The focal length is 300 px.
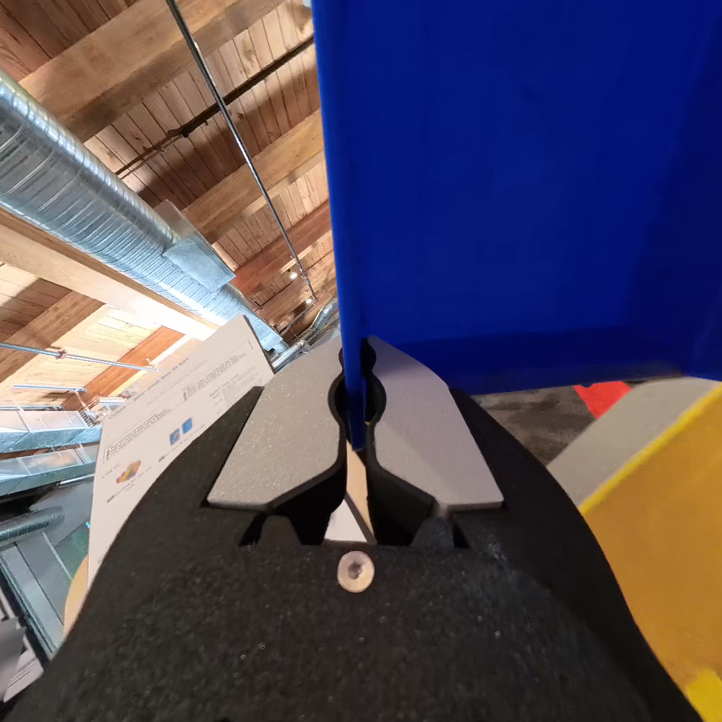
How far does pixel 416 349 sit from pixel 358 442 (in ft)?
0.301

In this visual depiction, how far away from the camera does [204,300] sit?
2.779 metres

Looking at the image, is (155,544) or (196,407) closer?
(155,544)

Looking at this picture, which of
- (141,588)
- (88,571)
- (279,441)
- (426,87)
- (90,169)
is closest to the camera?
(141,588)

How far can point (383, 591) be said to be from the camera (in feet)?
0.154

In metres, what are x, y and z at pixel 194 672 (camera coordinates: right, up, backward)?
(-0.022, -0.040, -0.039)

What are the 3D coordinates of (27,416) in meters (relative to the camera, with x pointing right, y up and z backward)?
(-3.347, -0.560, -3.038)

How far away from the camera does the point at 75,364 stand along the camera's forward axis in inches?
139.20

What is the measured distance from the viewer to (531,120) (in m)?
0.156

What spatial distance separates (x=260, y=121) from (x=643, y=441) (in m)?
3.485

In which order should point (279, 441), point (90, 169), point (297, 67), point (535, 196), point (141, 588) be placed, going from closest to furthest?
point (141, 588) < point (279, 441) < point (535, 196) < point (90, 169) < point (297, 67)

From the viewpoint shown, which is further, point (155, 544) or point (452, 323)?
point (452, 323)

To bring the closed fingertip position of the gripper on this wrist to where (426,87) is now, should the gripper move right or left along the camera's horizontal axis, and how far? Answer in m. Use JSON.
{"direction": "right", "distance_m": 0.033}

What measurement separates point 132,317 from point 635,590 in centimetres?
443.0

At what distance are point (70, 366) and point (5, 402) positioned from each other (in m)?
0.614

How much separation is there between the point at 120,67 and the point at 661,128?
252.5cm

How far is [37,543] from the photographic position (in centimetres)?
458.5

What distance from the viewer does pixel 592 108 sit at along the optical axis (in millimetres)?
156

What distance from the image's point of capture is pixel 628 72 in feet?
0.499

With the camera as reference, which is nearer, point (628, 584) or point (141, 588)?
point (141, 588)

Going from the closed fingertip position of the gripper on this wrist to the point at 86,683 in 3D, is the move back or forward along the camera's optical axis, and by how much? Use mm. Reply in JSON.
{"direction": "back", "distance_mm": 105}

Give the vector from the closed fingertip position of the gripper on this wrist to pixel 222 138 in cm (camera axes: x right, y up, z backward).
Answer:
(-120.0, 191.0, -247.6)

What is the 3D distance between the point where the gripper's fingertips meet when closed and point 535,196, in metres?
0.131

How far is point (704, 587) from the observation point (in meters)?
0.172

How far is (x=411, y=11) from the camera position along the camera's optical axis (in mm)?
137

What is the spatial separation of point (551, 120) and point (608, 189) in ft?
0.170

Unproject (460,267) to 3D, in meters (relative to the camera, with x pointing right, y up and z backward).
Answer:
(0.059, 0.056, -0.180)
